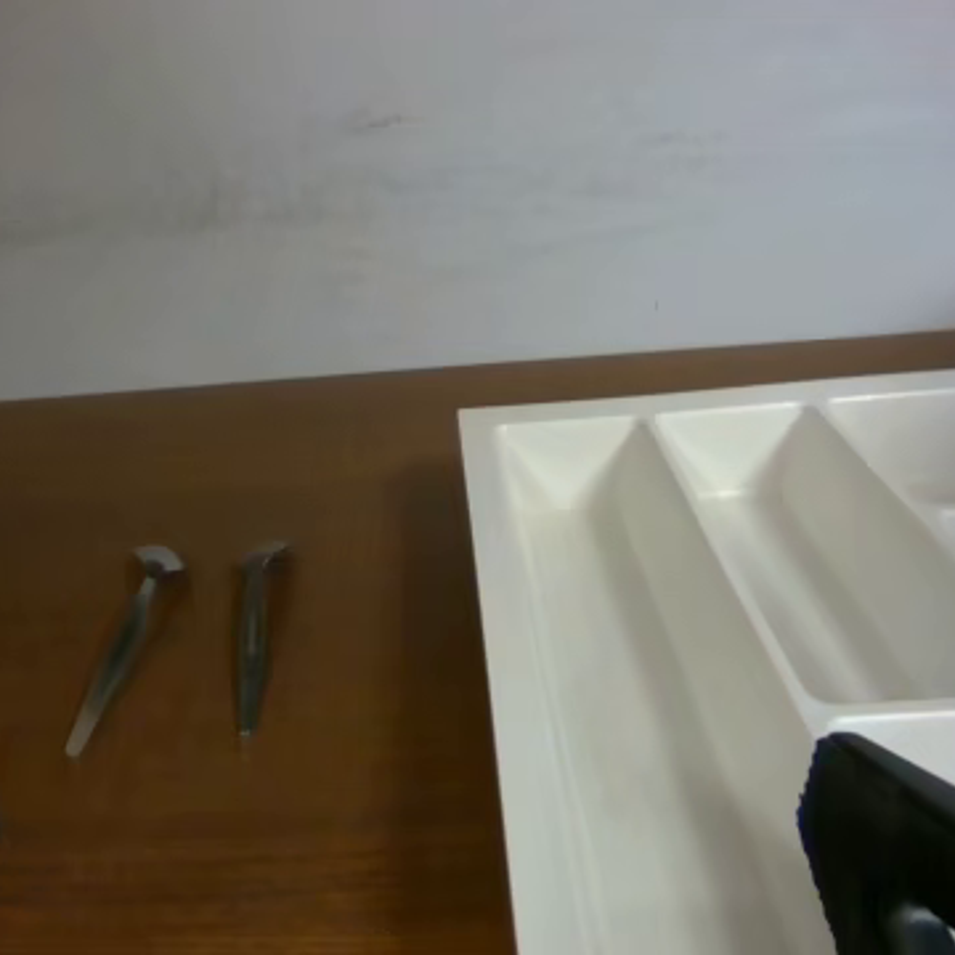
[request] What about the long shiny metal handle at (x=120, y=659), within 40 centimeters of the jaw tips? Yes or no?
[reply] yes
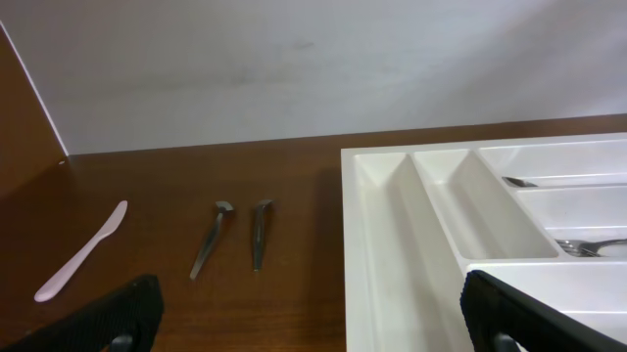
[request] What about the silver metal fork at (x=580, y=248), within 60 centimeters of the jaw tips? Yes or no?
[reply] yes
